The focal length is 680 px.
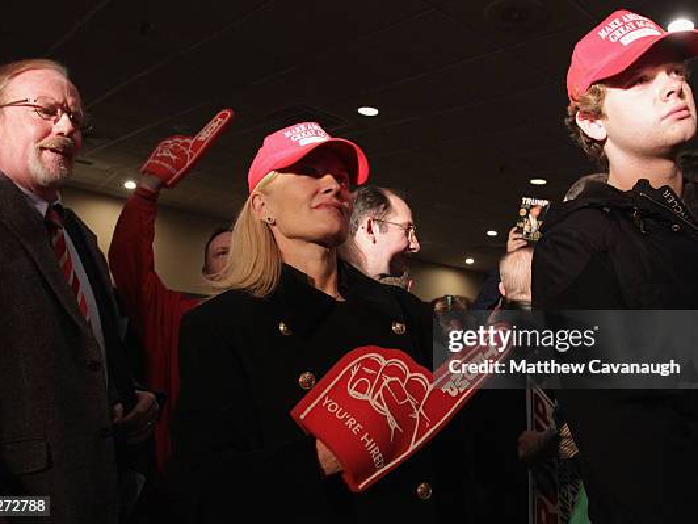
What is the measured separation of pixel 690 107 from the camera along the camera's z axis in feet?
4.14

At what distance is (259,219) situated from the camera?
1609 millimetres

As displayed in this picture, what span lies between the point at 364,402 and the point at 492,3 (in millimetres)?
3641

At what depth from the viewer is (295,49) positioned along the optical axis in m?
4.93

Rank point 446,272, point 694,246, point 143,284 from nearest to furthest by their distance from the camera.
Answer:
point 694,246 < point 143,284 < point 446,272

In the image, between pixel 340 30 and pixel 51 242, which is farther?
pixel 340 30

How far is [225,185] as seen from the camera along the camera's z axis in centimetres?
896

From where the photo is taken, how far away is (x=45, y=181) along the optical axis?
64.7 inches

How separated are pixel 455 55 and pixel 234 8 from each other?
1617 mm

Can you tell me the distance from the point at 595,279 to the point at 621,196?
0.18 metres

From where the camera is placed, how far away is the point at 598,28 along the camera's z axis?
1.37m

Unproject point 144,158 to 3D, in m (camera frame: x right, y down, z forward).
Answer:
(-2.33, -1.18, 7.86)

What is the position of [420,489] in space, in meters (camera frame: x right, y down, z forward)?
(0.14, 0.44, 1.32)

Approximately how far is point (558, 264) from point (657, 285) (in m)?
0.16

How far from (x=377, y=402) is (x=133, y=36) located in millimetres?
4350

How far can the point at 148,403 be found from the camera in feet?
5.49

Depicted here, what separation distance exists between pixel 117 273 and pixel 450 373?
128 cm

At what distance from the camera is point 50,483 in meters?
1.32

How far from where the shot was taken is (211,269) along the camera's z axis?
3.09m

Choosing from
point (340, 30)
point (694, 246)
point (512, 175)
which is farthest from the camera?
point (512, 175)

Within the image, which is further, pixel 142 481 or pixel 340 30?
pixel 340 30

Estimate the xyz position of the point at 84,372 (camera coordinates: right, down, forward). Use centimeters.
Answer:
(-55, 23, 145)

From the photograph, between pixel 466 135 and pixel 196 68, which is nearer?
pixel 196 68
